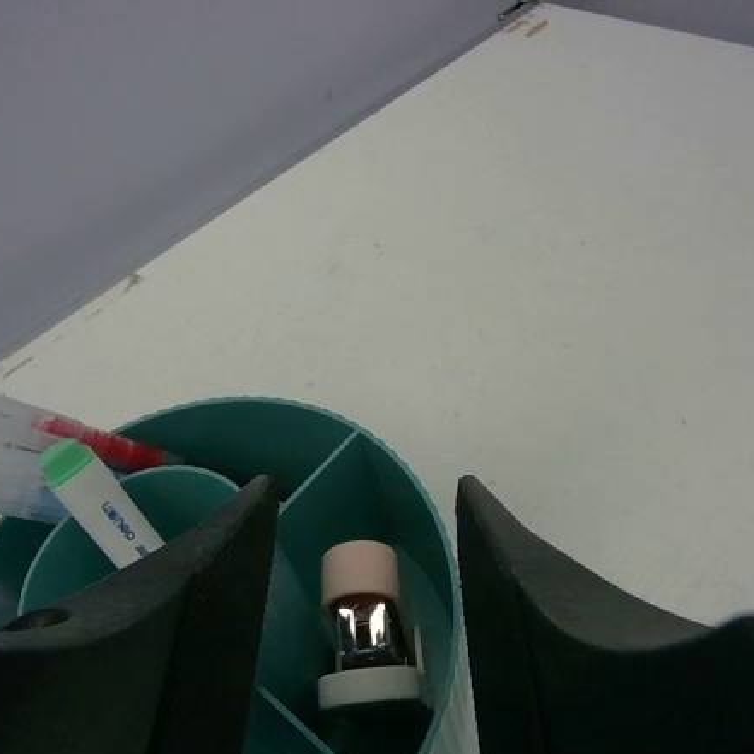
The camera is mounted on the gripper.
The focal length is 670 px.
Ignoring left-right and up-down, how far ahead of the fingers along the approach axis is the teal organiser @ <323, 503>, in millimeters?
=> 33 millimeters
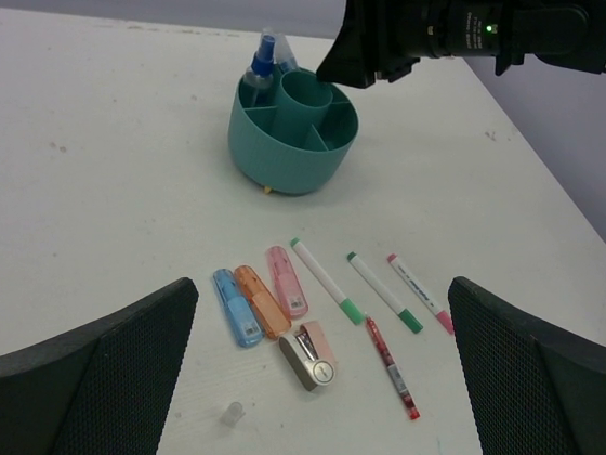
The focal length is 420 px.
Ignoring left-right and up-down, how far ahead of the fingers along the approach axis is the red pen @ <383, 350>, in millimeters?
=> 133 millimeters
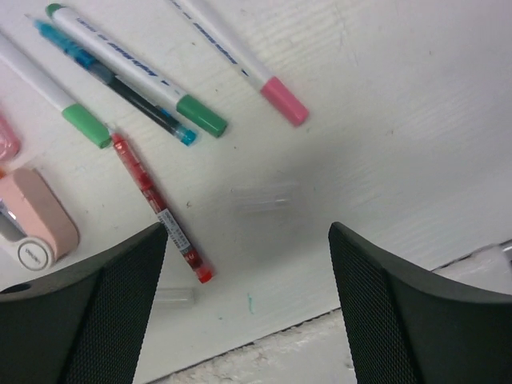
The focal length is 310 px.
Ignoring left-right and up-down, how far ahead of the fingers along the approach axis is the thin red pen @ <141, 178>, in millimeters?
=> 62 millimeters
